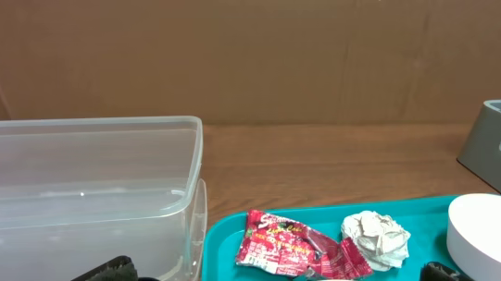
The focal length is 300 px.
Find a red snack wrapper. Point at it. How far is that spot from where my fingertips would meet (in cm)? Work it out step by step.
Where the fingertips would meet: at (275, 273), depth: about 9.5 cm
Red snack wrapper: at (287, 249), depth: about 30.3 cm
Forward = object depth - fingertip depth = 30.3 - 9.5 = 20.8 cm
Right of the fingertips: about 1.0 cm
Down from the fingertips: about 4.9 cm
Total distance = sqrt(forward^2 + right^2 + down^2) = sqrt(20.8^2 + 1.0^2 + 4.9^2) = 21.4 cm
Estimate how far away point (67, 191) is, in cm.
38.6
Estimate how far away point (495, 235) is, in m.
0.289
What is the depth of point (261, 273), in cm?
29.7
